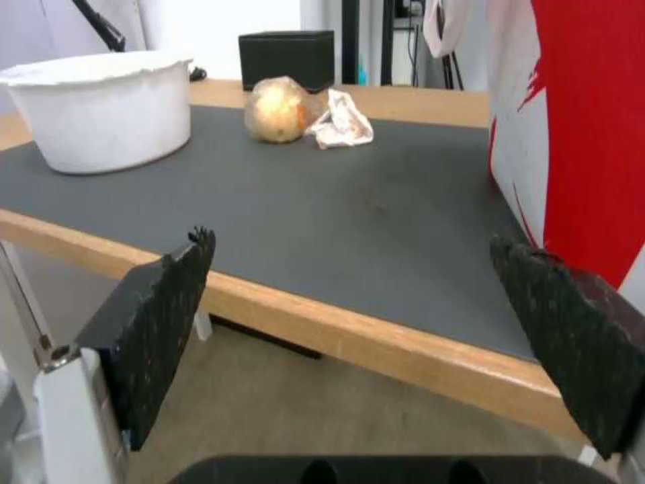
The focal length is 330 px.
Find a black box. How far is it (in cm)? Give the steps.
Location: (301, 56)
Edges: (241, 63), (333, 61)
Size in pixels = sqrt((333 - 241)**2 + (63 - 61)**2) = 92 px
Physical size ~ 22.5 cm
Depth = focal length * physical size / size in pixels = 330 * 22.5 / 92 = 80.7 cm
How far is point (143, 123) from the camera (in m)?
0.413
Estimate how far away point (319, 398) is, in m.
1.096
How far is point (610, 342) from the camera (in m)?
0.074
